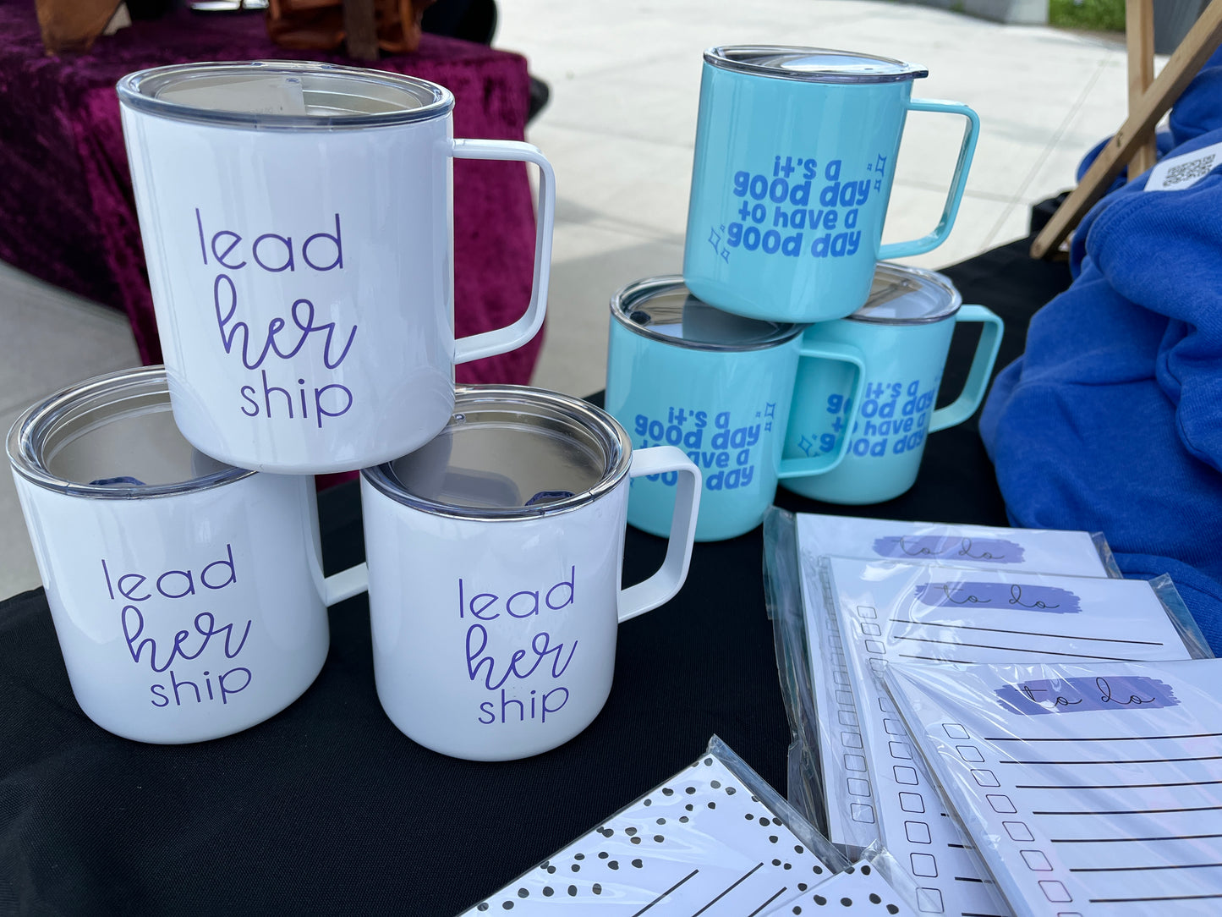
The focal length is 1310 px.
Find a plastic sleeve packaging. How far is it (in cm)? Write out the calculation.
Pixel: (793, 663)
Endpoints: (774, 507), (815, 824)
Size in pixels = sqrt((815 - 774)^2 + (824 - 507)^2) = 320 px
Physical size: about 10.8 cm
Distance from the camera = focal length * physical size / size in pixels = 1310 * 10.8 / 320 = 44.2 cm
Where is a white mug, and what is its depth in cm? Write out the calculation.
Pixel: (309, 255)
Endpoints: (247, 65), (372, 461)
Size in pixels = sqrt((372 - 247)^2 + (461 - 65)^2) = 415 px
Physical size: about 11.2 cm
Distance from the camera = focal length * physical size / size in pixels = 1310 * 11.2 / 415 = 35.4 cm
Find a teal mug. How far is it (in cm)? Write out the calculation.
Pixel: (801, 178)
Endpoints: (744, 315), (852, 52)
Size in pixels = sqrt((852 - 744)^2 + (315 - 52)^2) = 284 px
Physical size: about 9.9 cm
Distance from the camera = focal length * physical size / size in pixels = 1310 * 9.9 / 284 = 45.7 cm
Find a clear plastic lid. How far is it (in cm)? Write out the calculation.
Pixel: (282, 96)
Endpoints: (118, 90), (453, 101)
Size in pixels = sqrt((453 - 118)^2 + (101 - 90)^2) = 335 px
Physical size: about 9.7 cm
Distance from the camera = focal length * physical size / size in pixels = 1310 * 9.7 / 335 = 37.9 cm
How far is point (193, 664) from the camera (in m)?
0.383
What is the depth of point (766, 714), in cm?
42.3
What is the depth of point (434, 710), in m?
0.391
